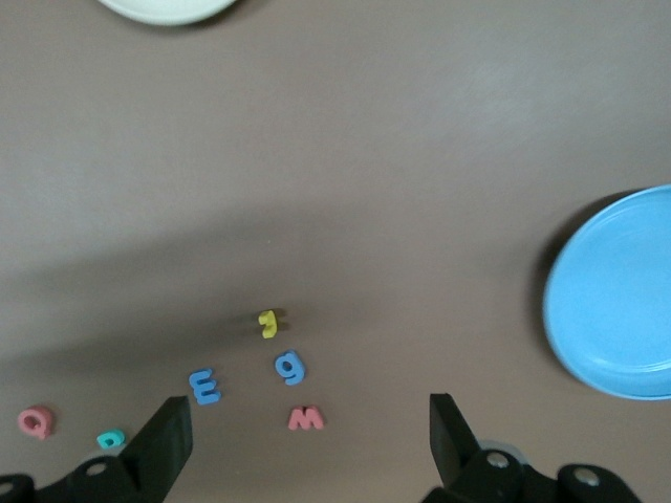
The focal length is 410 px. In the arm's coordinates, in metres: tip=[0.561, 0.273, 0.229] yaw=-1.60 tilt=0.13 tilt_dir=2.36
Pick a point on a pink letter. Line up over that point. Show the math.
Pink letter: pixel (304, 416)
Where the gripper would land: (345, 265)
Gap right in the picture ≈ -0.042 m
Gap up in the picture ≈ -0.158 m
Picture right, in the arm's axes = (cos(yaw), sin(yaw)) = (cos(-1.60), sin(-1.60)) = (-0.029, -1.000)
Picture up, in the arm's axes = (-sin(yaw), cos(yaw)) = (1.000, -0.029)
Move = gap right * picture right + gap up * picture up = -0.042 * (-0.029, -1.000) + (-0.158) * (1.000, -0.029) = (-0.157, 0.047) m
New position = tip + move = (0.561, 0.273) + (-0.157, 0.047) = (0.404, 0.320) m
Distance to move = sqrt((-0.157)^2 + 0.047^2) = 0.164 m
Already lined up (within 0.02 m)? 0.164 >= 0.02, so no
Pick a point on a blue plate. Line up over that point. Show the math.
Blue plate: pixel (606, 308)
Where the gripper would land: (345, 265)
Gap right in the picture ≈ 0.244 m
Gap up in the picture ≈ -0.038 m
Picture right, in the arm's axes = (cos(yaw), sin(yaw)) = (cos(-1.60), sin(-1.60)) = (-0.029, -1.000)
Picture up, in the arm's axes = (-sin(yaw), cos(yaw)) = (1.000, -0.029)
Move = gap right * picture right + gap up * picture up = 0.244 * (-0.029, -1.000) + (-0.038) * (1.000, -0.029) = (-0.045, -0.243) m
New position = tip + move = (0.561, 0.273) + (-0.045, -0.243) = (0.516, 0.030) m
Distance to move = sqrt((-0.045)^2 + (-0.243)^2) = 0.247 m
Already lined up (within 0.02 m)? 0.247 >= 0.02, so no
